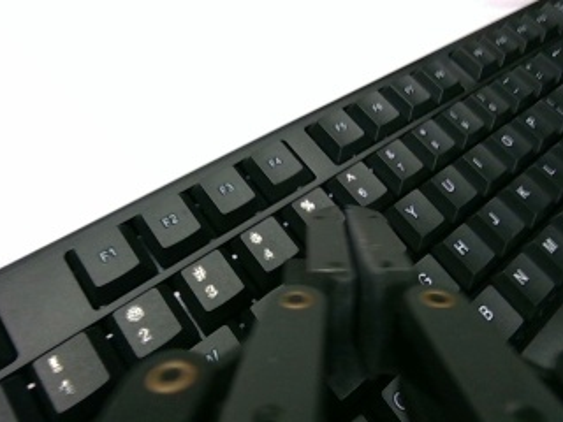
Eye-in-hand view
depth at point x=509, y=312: 4.3 inches
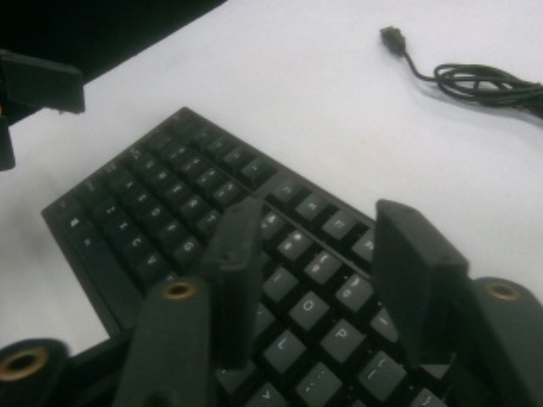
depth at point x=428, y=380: 5.1 inches
